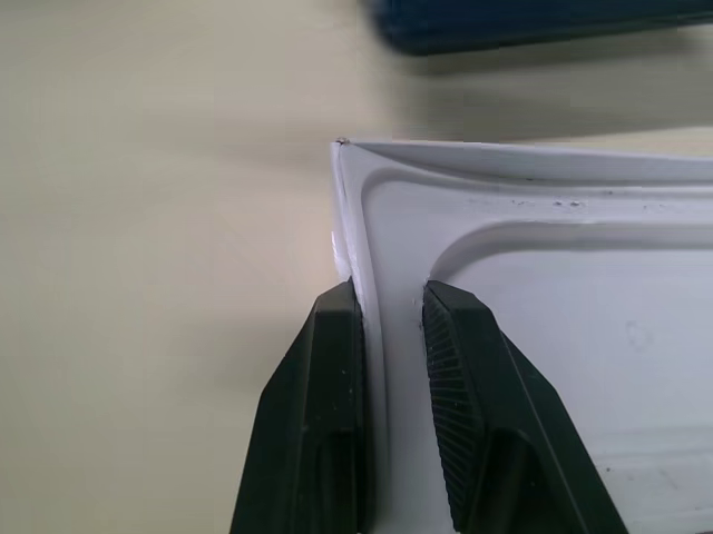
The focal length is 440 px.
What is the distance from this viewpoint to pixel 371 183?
0.11 m

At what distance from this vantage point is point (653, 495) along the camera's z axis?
0.287 feet

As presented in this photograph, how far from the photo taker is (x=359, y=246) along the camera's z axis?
0.303ft

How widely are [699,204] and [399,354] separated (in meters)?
0.11

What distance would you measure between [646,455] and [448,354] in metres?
0.06

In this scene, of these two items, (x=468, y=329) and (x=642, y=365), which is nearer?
(x=468, y=329)

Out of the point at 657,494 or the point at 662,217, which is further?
the point at 662,217

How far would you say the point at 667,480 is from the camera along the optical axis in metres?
0.09

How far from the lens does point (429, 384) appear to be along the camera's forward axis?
0.263ft

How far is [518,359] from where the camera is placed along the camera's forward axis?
0.07 metres

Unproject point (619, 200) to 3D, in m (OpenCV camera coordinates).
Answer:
(0.076, -0.019, 0.123)

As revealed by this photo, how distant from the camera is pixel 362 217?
0.10 meters

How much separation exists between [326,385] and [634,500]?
2.75 inches

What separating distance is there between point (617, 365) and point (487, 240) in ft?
0.14

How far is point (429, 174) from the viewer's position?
0.371 ft

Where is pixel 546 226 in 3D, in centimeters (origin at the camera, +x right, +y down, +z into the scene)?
(5.2, -1.1, 11.6)

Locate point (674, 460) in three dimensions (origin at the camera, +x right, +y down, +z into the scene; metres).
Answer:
(0.069, 0.041, 0.092)

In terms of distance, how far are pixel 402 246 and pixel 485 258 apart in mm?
26

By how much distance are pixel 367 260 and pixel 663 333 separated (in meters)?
0.08

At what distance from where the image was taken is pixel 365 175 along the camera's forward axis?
105 mm

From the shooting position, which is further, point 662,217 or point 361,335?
point 662,217
